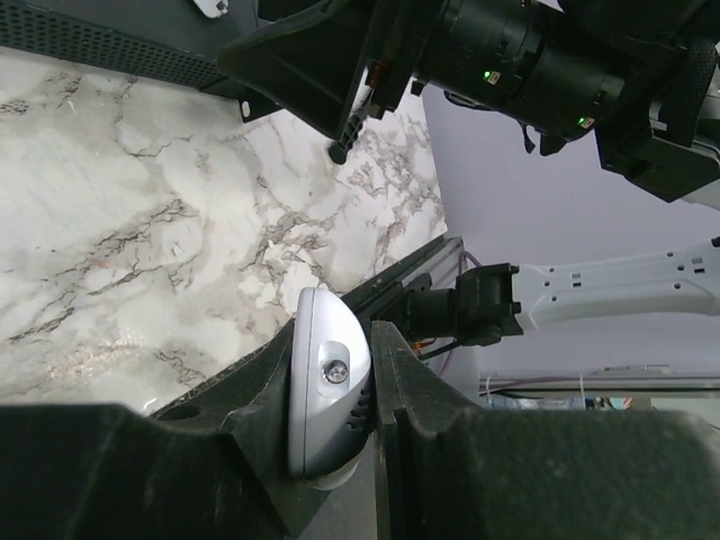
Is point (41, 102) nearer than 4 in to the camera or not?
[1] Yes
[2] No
[2] No
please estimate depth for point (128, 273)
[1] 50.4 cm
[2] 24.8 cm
[2] 24.8 cm
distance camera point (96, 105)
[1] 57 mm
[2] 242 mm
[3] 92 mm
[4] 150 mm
[2] 242 mm
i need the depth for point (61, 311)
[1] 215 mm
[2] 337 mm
[1] 215 mm
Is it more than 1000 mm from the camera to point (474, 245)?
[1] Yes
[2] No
[2] No
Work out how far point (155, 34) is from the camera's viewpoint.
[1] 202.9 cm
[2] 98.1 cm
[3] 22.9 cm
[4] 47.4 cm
[3] 22.9 cm
